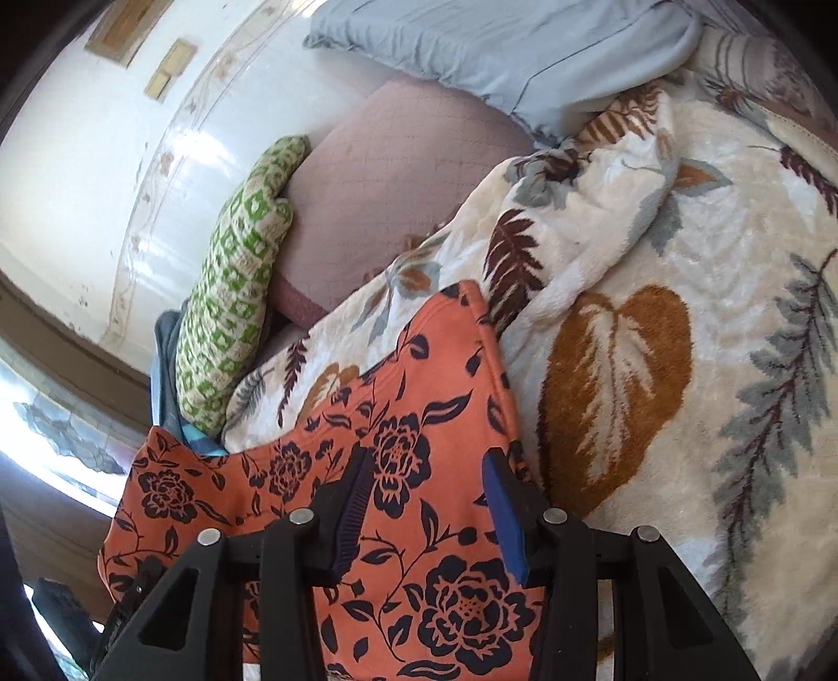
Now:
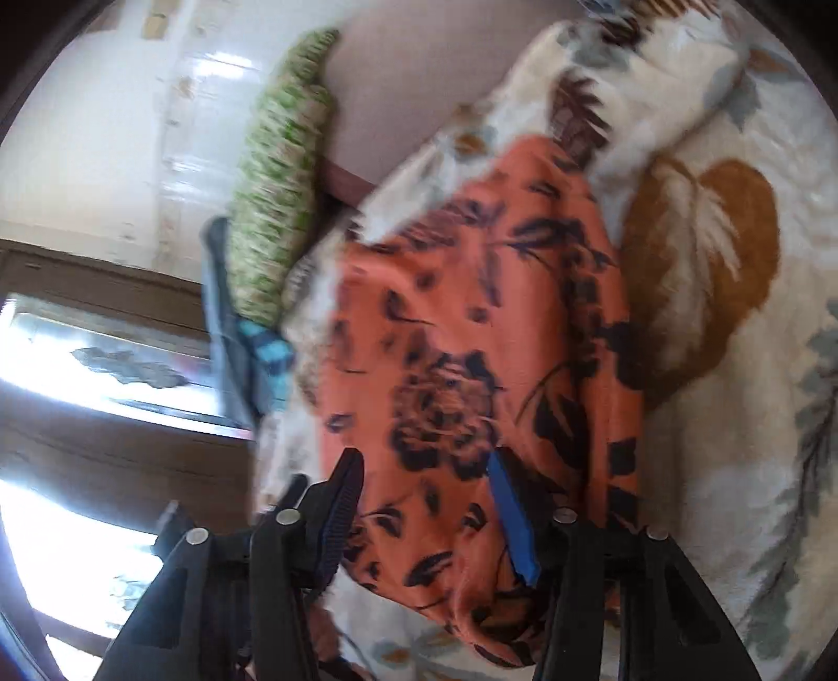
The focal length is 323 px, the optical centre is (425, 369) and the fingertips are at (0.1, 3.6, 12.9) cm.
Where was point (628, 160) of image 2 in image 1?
[557, 300]
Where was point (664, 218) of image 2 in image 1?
[589, 352]
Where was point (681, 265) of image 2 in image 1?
[603, 392]
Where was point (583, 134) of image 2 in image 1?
[517, 275]
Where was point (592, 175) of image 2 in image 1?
[524, 317]
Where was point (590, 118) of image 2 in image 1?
[525, 258]
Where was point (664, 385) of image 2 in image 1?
[592, 496]
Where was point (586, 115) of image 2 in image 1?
[521, 255]
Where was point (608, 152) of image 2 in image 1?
[539, 293]
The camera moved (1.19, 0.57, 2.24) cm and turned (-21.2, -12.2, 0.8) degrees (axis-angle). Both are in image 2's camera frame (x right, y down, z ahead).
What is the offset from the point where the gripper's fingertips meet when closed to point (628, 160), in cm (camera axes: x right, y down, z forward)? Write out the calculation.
In image 1: (557, 300)
Lens distortion: too large to triangulate
Estimated depth ≈ 12.7 cm
Right of the camera ≈ 11.6 cm
Down from the camera ≈ -11.9 cm
From the fingertips = (right, down, depth) − fingertips = (11.6, -11.9, 12.7) − (0.1, 3.6, 12.9) = (11.5, -15.5, -0.2) cm
Is that point where the fingertips would close? no
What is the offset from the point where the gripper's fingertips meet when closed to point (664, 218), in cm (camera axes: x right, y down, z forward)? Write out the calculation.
In image 1: (589, 352)
Lens distortion: too large to triangulate
Estimated depth ≈ 12.4 cm
Right of the camera ≈ 13.0 cm
Down from the camera ≈ -8.1 cm
From the fingertips = (right, down, depth) − fingertips = (13.0, -8.1, 12.4) − (0.1, 3.6, 12.9) = (12.9, -11.7, -0.5) cm
Is that point where the fingertips would close? no
